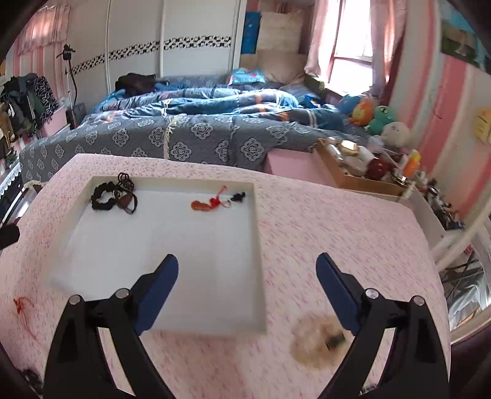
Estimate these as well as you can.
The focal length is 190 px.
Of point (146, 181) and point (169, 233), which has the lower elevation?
point (169, 233)
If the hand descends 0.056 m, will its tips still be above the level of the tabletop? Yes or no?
Yes.
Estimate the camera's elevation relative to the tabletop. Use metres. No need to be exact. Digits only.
0.24
